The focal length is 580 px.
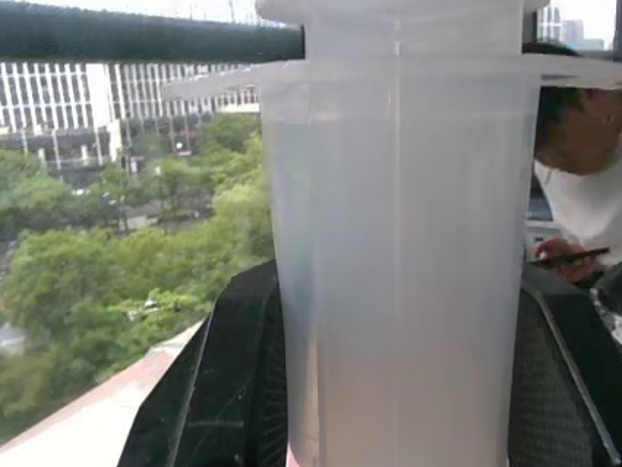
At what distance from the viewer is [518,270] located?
0.076 metres

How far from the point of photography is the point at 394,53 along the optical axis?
0.224ft

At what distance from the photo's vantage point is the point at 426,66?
64mm

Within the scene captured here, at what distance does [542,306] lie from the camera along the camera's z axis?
0.244 ft

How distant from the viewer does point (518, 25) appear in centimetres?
7.1

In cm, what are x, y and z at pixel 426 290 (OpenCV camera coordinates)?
(1.4, 0.7, 7.1)

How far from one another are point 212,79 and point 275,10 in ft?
0.037

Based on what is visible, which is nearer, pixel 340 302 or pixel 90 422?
pixel 340 302

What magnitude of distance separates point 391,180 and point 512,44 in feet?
0.076

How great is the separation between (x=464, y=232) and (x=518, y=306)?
0.055ft

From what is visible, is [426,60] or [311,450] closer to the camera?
[426,60]

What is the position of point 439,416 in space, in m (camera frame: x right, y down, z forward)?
(0.017, 0.025, 0.077)

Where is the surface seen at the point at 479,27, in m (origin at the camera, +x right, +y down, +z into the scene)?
(0.020, -0.025, 0.069)

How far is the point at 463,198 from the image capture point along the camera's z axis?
2.73 inches

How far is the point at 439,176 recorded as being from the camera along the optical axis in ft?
0.224

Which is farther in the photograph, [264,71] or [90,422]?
[90,422]

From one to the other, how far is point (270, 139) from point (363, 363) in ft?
0.103

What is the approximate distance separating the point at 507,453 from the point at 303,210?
4.9 centimetres

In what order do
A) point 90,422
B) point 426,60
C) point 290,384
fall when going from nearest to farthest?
point 426,60, point 290,384, point 90,422

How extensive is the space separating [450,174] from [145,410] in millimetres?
44

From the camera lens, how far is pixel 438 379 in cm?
7.5

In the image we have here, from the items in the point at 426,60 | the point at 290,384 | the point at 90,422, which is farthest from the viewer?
the point at 90,422

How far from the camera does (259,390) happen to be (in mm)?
69
